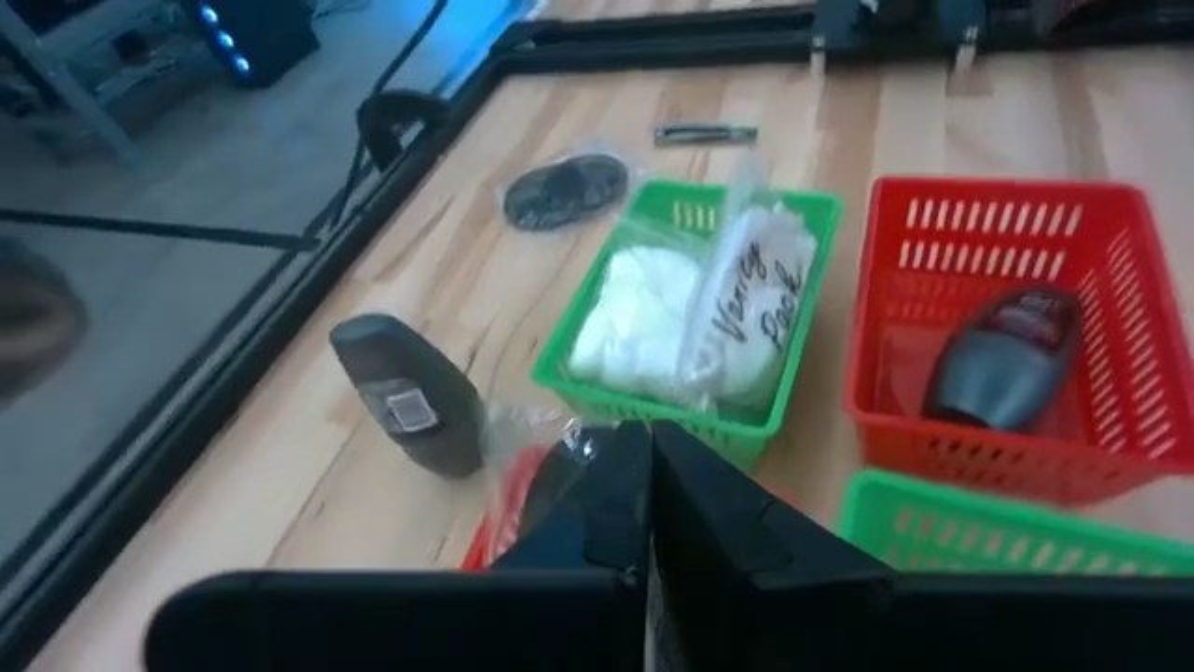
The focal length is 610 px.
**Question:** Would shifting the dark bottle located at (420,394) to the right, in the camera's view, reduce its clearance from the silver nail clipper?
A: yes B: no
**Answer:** A

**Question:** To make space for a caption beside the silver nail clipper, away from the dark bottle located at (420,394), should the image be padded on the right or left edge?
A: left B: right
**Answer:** B

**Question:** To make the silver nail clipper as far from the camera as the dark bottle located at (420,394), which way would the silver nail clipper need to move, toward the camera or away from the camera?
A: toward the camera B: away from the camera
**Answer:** A

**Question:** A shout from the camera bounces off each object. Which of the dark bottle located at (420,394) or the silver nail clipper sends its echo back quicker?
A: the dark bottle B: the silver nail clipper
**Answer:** A

